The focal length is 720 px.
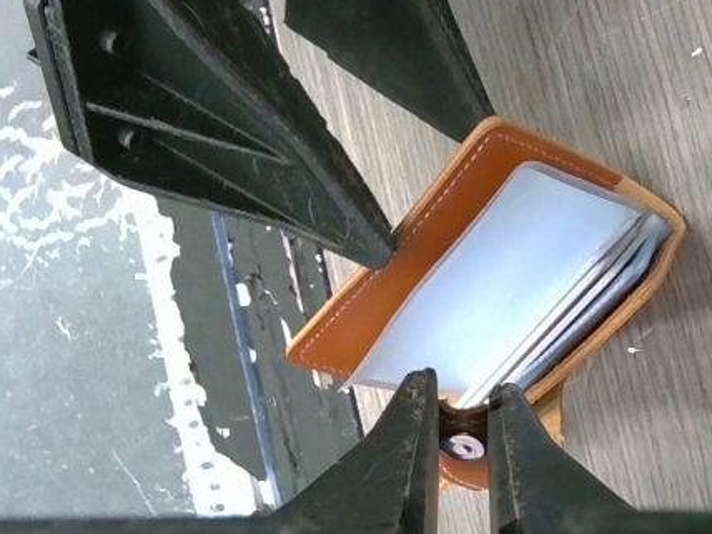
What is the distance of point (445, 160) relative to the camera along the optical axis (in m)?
0.275

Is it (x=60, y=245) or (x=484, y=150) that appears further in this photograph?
(x=60, y=245)

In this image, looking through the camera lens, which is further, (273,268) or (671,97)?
(273,268)

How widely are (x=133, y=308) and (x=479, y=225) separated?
0.277 meters

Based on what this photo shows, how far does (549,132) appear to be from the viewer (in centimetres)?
24.3

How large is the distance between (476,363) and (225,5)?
0.345 feet

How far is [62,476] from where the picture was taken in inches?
18.91

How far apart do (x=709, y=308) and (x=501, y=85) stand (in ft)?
0.355

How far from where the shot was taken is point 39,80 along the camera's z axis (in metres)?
0.478

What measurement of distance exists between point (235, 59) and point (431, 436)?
3.65 inches

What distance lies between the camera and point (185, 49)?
0.176m

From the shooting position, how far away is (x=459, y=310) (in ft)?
0.633

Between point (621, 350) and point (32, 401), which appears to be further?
point (32, 401)

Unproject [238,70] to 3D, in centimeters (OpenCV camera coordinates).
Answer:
(-2.4, -4.1, 16.1)

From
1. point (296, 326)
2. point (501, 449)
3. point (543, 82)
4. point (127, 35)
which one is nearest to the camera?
point (501, 449)

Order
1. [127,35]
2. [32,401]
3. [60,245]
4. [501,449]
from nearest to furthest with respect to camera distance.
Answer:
[501,449]
[127,35]
[60,245]
[32,401]

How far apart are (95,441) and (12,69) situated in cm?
24.1

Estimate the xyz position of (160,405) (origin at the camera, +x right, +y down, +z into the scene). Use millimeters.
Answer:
(-102, 74, 403)

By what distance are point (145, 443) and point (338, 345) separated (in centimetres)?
24.7

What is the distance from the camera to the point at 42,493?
499 millimetres

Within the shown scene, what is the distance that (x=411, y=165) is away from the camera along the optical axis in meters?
0.287

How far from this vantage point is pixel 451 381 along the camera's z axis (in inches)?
7.75

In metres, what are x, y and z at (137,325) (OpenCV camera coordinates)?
(-0.116, 0.032, 0.415)
